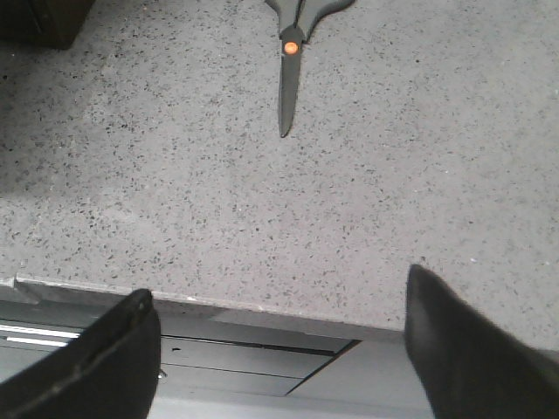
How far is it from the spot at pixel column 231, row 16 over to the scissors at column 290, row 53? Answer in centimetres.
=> About 6.4 centimetres
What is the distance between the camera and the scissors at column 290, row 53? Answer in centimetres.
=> About 33.2 centimetres
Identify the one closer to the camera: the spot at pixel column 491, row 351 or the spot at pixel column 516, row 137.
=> The spot at pixel column 491, row 351
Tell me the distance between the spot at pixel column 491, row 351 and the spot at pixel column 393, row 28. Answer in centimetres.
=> About 34.0 centimetres
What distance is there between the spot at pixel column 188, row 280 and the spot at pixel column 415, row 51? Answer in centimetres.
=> About 25.8 centimetres
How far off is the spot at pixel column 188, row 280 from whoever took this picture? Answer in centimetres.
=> About 24.3 centimetres
